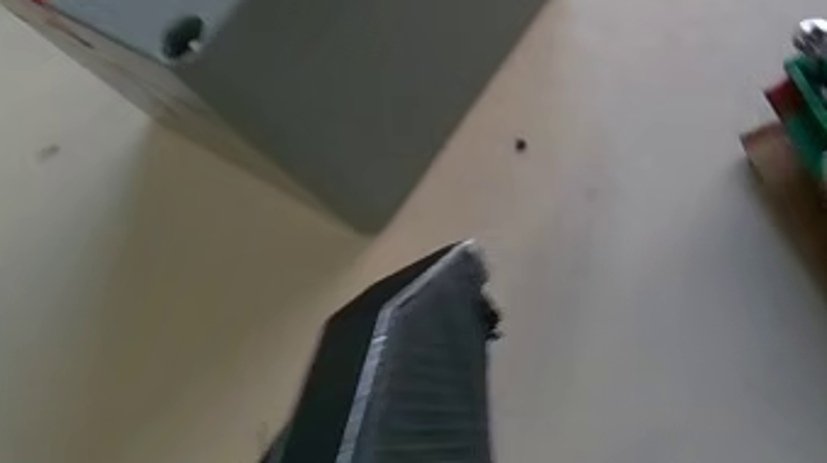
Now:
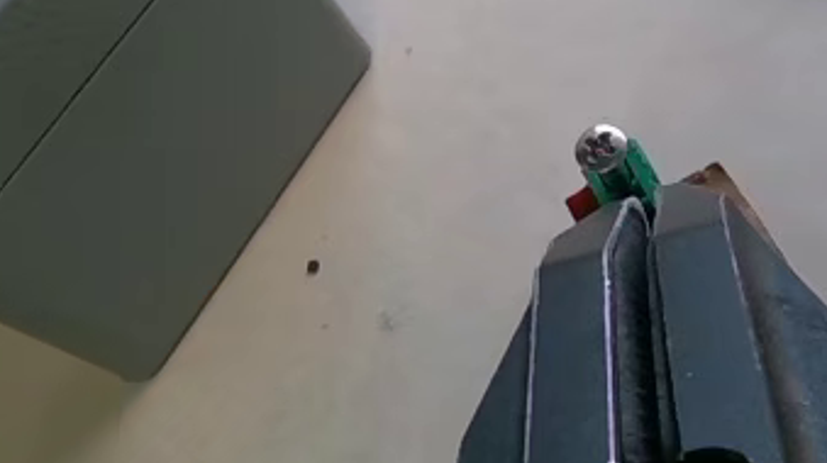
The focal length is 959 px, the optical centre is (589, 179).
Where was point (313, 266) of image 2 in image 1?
[520, 144]
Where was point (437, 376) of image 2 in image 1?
[640, 238]
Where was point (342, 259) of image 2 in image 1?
[547, 139]
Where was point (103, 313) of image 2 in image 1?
[354, 170]
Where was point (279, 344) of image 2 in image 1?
[494, 208]
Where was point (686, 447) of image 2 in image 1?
on the gripper
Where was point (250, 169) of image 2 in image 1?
[468, 58]
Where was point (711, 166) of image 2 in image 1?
out of view
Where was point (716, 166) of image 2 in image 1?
out of view
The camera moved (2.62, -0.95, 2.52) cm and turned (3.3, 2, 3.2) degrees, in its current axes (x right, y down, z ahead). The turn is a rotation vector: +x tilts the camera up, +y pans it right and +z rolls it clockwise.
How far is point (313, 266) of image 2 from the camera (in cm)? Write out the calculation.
In image 1: (520, 144)
Lens distortion: small
Without the rotation = (520, 144) rotated by (-3.3, -2, -3.2) degrees = (486, 204)
Shift in x = 486 - 313 = 173 px
Pixels from centre = 486 - 589 = -103 px
Depth = (focal length * move right - pixels from centre * move ahead) / shift = (959 * 2.62 - (-103) * 2.52) / 173 = (2512.58 - (-259.56)) / 173 = 2772.14 / 173 = 16.0 cm
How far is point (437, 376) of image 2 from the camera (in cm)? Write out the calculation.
In image 1: (640, 238)
Lens distortion: small
Without the rotation = (640, 238) rotated by (-3.3, -2, -3.2) degrees = (611, 292)
Shift in x = 611 - 437 = 174 px
Pixels from centre = 611 - 589 = 22 px
Depth = (focal length * move right - pixels from centre * move ahead) / shift = (959 * 2.62 - 22 * 2.52) / 174 = (2512.58 - 55.44) / 174 = 2457.14 / 174 = 14.1 cm
